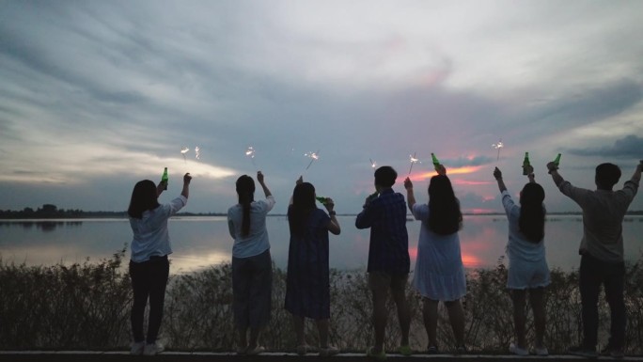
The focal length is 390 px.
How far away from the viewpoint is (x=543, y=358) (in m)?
4.43

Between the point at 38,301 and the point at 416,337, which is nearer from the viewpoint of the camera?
the point at 38,301

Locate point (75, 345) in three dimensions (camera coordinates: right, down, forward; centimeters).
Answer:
(-372, 249, 594)

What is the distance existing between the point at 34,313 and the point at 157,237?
377cm

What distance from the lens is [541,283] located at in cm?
466

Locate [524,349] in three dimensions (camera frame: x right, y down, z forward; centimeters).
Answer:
(241, 200, 466)

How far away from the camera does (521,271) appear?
4.70 m

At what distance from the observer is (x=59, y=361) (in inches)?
175

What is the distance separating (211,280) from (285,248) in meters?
20.7

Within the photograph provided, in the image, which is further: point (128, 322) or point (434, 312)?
point (128, 322)

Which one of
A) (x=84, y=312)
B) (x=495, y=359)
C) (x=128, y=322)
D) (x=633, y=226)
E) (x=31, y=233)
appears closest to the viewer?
(x=495, y=359)

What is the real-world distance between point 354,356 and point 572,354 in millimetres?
2540

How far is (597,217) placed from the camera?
4.59 m

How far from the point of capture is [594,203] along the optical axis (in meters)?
4.59

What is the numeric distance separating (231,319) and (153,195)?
12.6 ft

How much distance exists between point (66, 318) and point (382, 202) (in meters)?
5.81

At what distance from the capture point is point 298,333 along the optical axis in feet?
15.7

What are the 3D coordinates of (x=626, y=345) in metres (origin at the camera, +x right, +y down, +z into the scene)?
(4.80, 2.59, 6.18)

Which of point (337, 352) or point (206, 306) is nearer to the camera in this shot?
point (337, 352)

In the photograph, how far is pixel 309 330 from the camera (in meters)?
7.71

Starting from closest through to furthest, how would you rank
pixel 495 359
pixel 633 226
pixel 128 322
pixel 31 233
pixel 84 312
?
pixel 495 359
pixel 84 312
pixel 128 322
pixel 31 233
pixel 633 226

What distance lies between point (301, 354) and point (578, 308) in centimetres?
576

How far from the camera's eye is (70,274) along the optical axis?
732 centimetres
